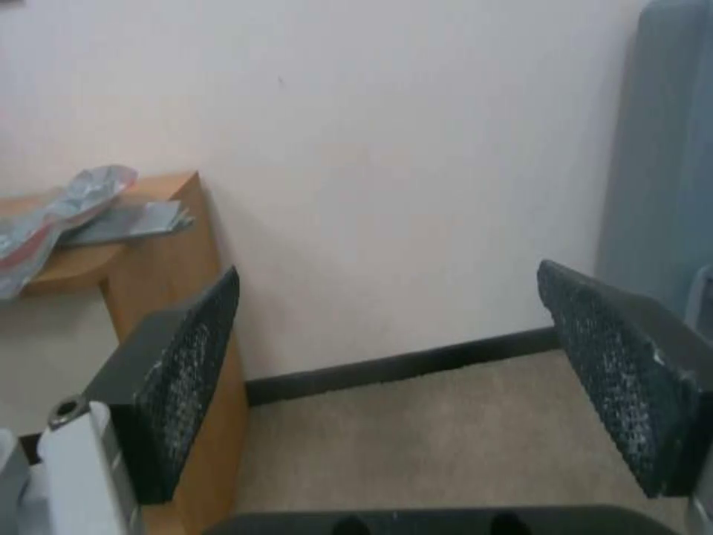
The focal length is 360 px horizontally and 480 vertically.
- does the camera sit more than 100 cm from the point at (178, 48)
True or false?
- False
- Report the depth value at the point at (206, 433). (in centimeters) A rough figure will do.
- Approx. 62 cm
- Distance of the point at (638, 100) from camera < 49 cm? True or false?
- False
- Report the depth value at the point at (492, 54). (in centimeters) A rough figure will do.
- Approx. 68 cm
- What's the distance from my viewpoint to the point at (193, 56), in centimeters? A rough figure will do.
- Approx. 63 cm
